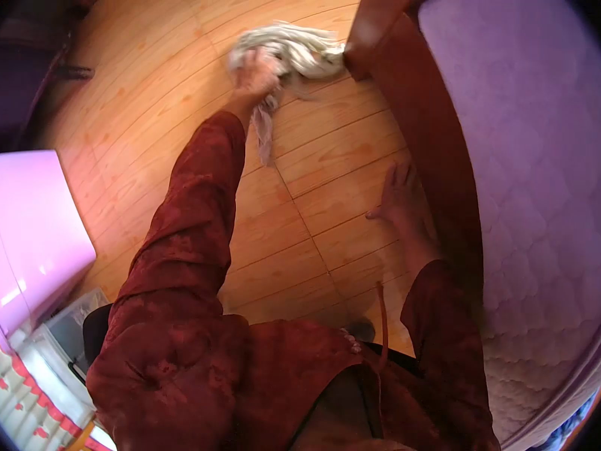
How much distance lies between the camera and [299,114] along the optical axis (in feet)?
1.529

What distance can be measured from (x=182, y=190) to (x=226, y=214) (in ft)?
0.195

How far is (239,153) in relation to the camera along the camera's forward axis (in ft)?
0.953

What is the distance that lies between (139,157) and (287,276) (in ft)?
1.676

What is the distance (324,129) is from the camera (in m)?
0.486

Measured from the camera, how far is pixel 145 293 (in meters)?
0.147

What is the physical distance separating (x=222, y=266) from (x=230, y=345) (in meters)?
0.088

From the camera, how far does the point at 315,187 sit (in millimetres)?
521

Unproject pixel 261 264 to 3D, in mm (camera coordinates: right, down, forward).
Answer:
(-99, 99, 570)

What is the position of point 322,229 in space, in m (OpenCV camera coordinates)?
(0.052, 0.010, 0.539)

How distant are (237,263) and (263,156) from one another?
279 mm

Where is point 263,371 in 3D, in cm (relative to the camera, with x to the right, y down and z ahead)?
(-3.6, 14.7, 19.6)

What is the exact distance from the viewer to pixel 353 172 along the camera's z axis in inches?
20.42

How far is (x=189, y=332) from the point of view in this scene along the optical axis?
4.69 inches

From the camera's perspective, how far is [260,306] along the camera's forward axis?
23.01 inches

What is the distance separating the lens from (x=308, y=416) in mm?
143
